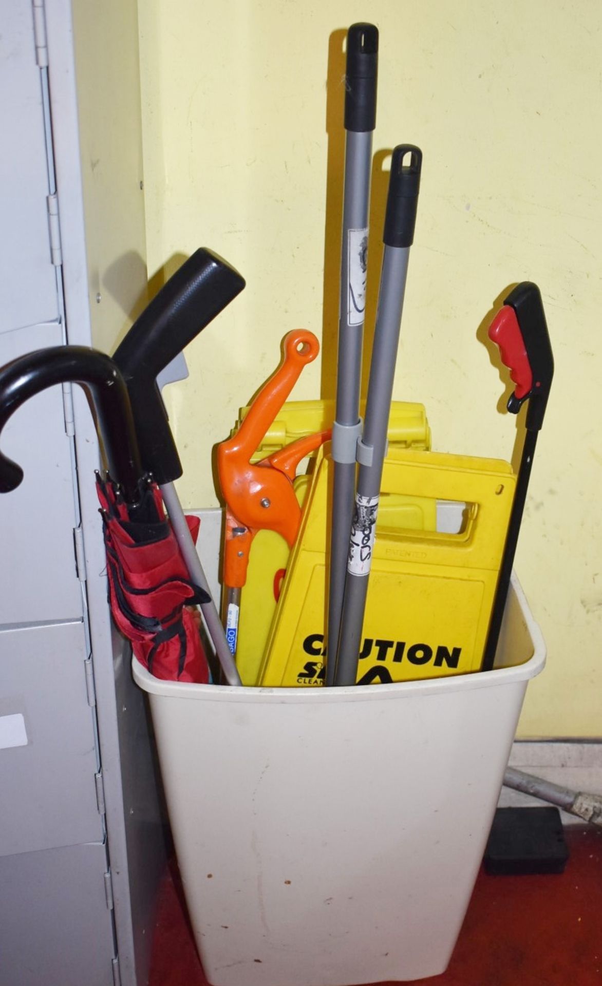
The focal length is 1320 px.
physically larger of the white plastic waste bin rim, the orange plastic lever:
white plastic waste bin rim
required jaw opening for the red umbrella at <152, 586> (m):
0.07
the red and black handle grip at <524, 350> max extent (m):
0.14
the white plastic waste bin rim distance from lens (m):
1.22
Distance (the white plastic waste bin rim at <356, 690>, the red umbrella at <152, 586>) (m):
0.21
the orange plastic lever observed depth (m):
1.32
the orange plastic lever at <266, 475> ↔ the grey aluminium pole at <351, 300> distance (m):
0.27
